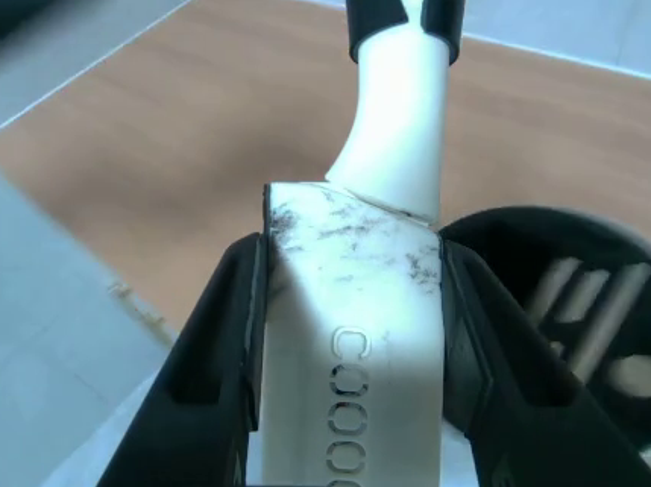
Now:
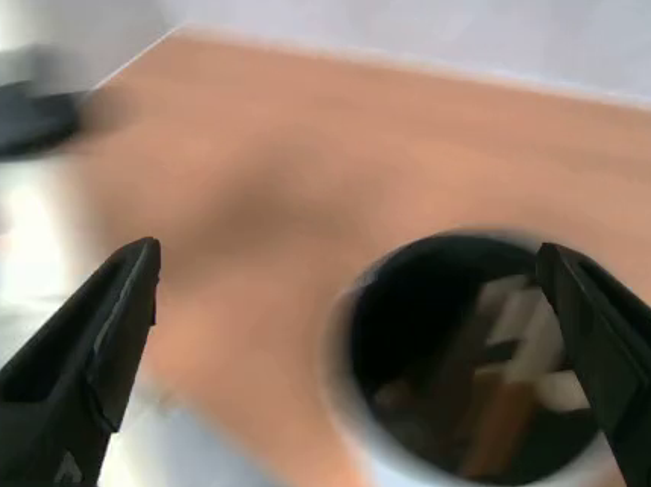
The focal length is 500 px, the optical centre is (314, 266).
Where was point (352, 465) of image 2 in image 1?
hidden
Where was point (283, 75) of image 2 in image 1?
[319, 32]
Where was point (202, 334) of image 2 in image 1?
hidden
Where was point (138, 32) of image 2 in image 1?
out of view
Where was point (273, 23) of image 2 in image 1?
out of view
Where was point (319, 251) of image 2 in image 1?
hidden
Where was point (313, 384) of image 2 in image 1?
hidden
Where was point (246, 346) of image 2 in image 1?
hidden
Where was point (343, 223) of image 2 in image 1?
hidden
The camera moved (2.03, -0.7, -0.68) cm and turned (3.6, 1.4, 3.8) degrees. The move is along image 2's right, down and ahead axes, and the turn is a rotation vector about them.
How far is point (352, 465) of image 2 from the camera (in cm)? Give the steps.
Match in image 1: hidden, so can't triangulate
Depth by eye ≈ 43.6 cm
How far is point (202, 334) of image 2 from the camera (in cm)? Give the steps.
Match in image 1: hidden, so can't triangulate
Depth by eye ≈ 56.8 cm
